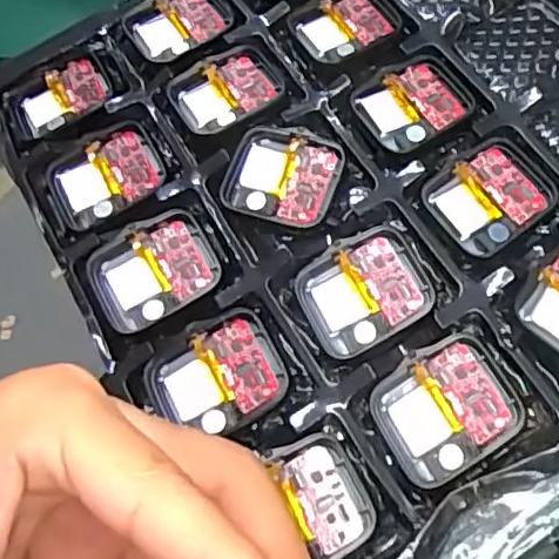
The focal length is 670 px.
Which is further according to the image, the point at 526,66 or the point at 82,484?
the point at 526,66

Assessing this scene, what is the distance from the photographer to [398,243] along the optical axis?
0.769ft

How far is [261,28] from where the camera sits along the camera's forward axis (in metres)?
0.28

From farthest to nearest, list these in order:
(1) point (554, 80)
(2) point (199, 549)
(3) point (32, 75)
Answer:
(3) point (32, 75), (1) point (554, 80), (2) point (199, 549)

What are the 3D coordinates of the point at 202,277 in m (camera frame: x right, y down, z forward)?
(-0.026, -0.002, 0.250)

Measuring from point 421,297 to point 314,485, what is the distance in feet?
0.22

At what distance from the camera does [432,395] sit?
220mm

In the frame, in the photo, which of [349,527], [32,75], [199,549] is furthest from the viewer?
[32,75]

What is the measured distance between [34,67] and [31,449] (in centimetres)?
18.9

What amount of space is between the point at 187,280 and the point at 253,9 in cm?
12.0

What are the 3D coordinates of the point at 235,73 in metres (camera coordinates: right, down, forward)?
(-0.017, -0.085, 0.272)

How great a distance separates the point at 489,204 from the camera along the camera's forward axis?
0.23 meters

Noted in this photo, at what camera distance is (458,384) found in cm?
21.8

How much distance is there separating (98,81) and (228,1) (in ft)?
0.21

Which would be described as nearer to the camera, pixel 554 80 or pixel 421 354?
pixel 421 354

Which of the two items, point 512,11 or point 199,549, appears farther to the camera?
point 512,11

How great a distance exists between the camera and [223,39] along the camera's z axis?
27.8 cm

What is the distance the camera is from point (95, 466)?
0.17 meters

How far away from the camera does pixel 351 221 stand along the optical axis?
0.24 metres

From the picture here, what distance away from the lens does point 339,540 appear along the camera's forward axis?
0.689ft

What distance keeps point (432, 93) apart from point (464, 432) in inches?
5.01

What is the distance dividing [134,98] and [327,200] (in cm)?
9.6

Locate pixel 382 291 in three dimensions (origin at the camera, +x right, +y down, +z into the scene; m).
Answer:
(0.036, 0.003, 0.232)
